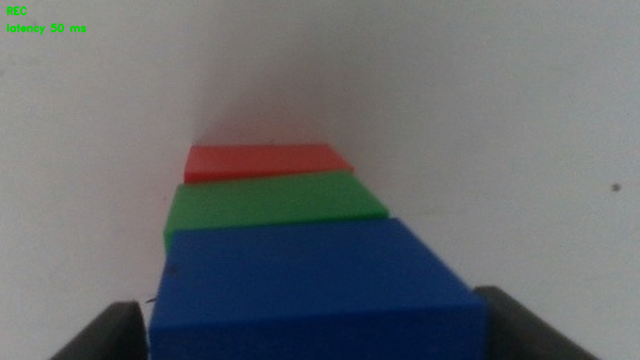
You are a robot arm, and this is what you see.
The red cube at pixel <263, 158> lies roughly 11.0 cm from the fingertips.
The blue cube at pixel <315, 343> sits 11.2 cm from the camera.
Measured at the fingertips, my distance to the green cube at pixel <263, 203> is 6.8 cm.
